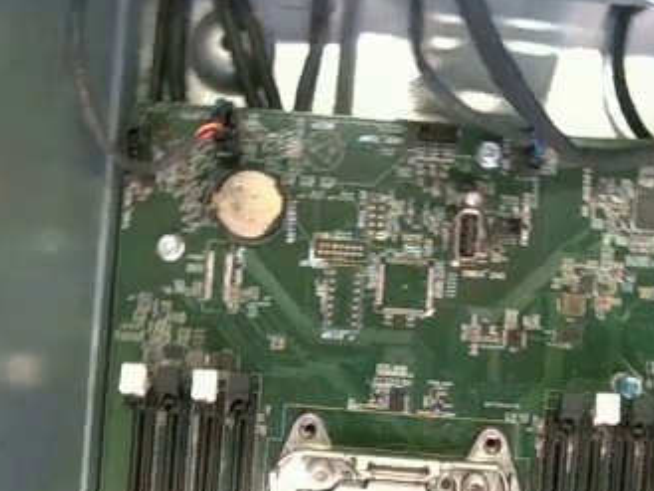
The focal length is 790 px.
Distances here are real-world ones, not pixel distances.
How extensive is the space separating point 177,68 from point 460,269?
112mm

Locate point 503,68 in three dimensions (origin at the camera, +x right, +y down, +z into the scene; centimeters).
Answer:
(4.3, -4.2, 19.3)

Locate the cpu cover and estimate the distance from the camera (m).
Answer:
[384,486], 0.227 m

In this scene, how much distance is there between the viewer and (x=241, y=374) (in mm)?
221

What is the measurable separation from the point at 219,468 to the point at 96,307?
0.060m

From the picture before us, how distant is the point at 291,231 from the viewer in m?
0.244

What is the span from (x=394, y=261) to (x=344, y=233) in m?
0.017

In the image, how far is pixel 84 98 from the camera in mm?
213

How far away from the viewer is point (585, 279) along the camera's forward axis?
0.776 feet

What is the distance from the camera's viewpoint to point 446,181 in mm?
244

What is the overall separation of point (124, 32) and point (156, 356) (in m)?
0.098

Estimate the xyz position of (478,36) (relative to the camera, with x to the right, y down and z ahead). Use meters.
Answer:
(0.035, -0.048, 0.188)

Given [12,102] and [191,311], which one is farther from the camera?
[191,311]

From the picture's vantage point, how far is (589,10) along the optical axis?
26.0 cm

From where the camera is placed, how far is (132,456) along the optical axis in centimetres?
23.4

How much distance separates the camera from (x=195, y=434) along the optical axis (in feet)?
0.779

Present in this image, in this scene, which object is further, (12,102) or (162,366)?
(162,366)

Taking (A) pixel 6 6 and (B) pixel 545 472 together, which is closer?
(A) pixel 6 6

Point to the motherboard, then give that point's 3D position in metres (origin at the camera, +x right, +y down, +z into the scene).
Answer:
(396, 251), at (0.021, 0.002, 0.242)
